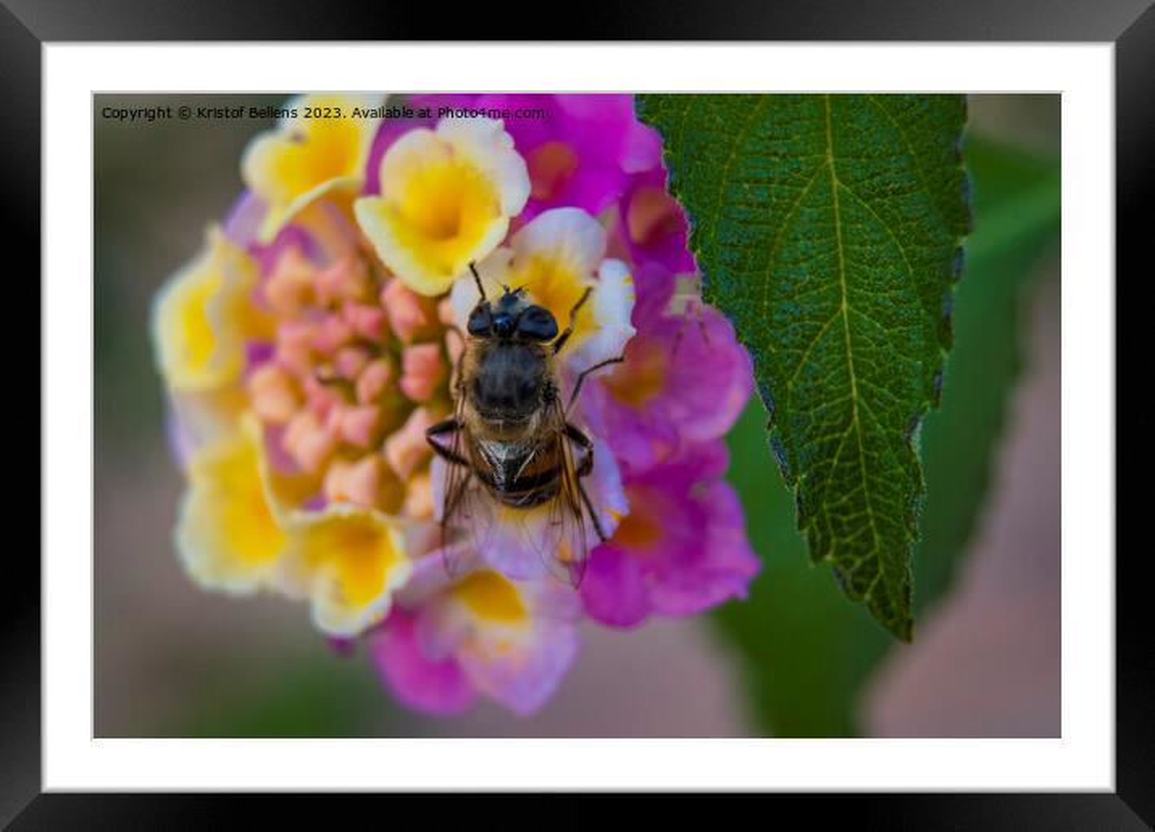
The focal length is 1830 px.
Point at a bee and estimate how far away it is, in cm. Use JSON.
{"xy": [517, 434], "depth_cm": 9.5}
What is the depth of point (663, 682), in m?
0.152
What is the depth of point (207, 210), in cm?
13.7
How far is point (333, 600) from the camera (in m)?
0.097
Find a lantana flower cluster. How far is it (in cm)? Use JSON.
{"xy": [381, 355], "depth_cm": 9.9}
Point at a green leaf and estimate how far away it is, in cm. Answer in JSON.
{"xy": [959, 461], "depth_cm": 12.0}
